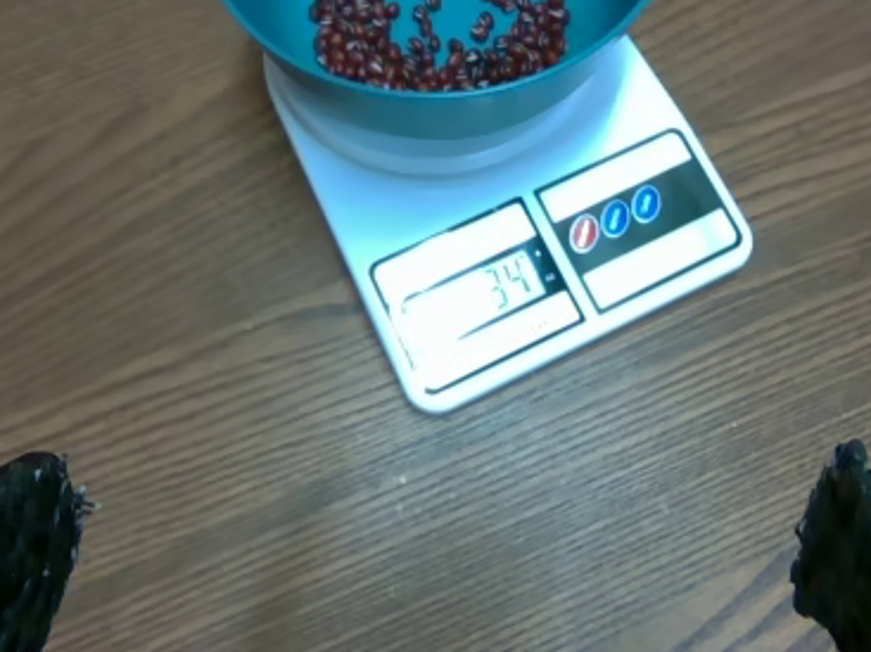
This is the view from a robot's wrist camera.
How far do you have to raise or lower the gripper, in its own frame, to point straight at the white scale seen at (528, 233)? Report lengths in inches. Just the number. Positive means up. -2.5
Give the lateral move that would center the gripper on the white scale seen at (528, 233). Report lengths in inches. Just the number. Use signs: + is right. 1.2
